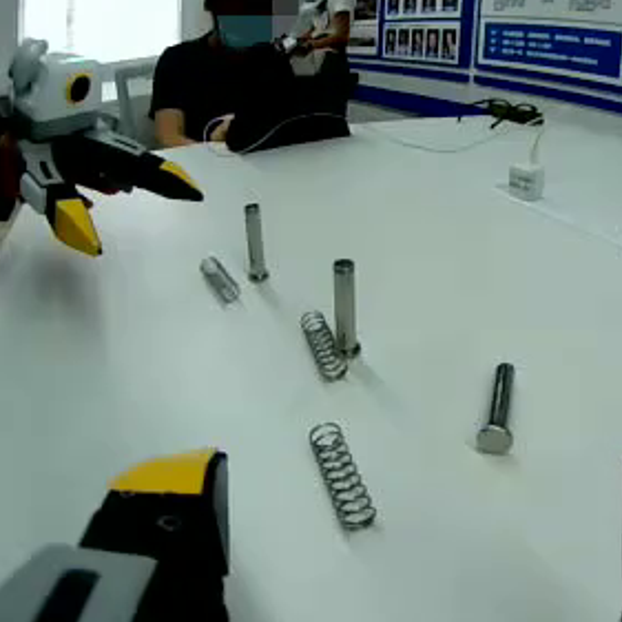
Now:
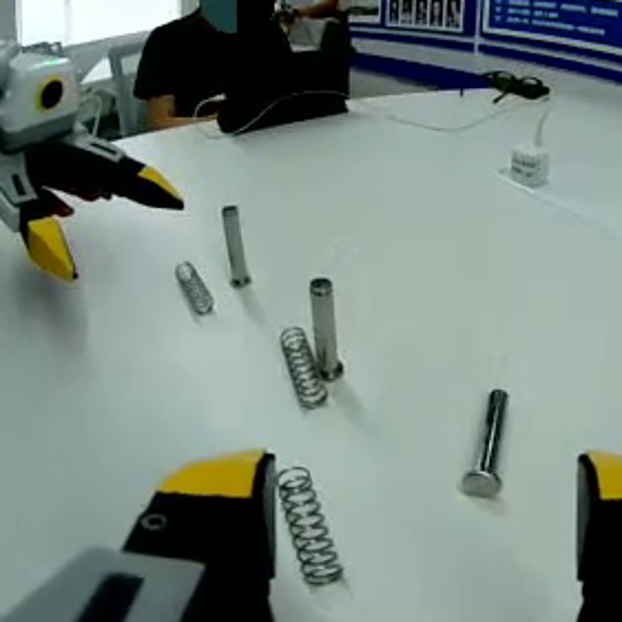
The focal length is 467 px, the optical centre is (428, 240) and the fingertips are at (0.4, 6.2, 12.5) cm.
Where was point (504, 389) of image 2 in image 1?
[511, 363]
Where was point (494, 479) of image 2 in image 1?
[506, 434]
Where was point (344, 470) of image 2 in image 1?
[366, 432]
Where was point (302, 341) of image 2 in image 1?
[321, 323]
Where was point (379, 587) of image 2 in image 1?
[403, 537]
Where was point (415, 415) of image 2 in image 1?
[428, 386]
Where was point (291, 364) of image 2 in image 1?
[311, 343]
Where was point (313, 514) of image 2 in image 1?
[347, 465]
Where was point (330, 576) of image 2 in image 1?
[363, 522]
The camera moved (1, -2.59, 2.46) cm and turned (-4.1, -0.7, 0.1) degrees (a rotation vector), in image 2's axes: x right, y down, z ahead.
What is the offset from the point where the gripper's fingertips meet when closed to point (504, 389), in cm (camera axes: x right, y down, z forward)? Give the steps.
In image 1: (511, 363)
Lens distortion: small
With the camera's turn undone = (511, 363) rotated by (4.1, 0.7, -0.1) degrees = (516, 328)
Parallax in y = 328 − 389 = -61 px
Pixels from centre = 328 − 240 = 88 px
Depth = (focal length × move down − pixels from centre × move ahead) ÷ parallax = (467 × (-2.59) − 88 × 2.46) ÷ (-61) = (-1209.53 − 216.48) ÷ (-61) = -1426.01 ÷ (-61) = 23.4 cm
Right of the camera ≈ 4.0 cm
Down from the camera ≈ 7.8 cm
From the fingertips = (right, down, depth) − fingertips = (4.0, 7.8, 23.4) − (0.4, 6.2, 12.5) = (3.6, 1.6, 10.9) cm
Between the fingers? no
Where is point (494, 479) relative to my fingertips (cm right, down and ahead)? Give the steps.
In image 1: (506, 434)
Lens distortion: too large to triangulate
Estimated depth ≈ 17.3 cm
Right of the camera ≈ 2.7 cm
Down from the camera ≈ 9.8 cm
From the fingertips = (right, down, depth) − fingertips = (2.7, 9.8, 17.3) − (0.4, 6.2, 12.5) = (2.3, 3.6, 4.8) cm
Between the fingers? no
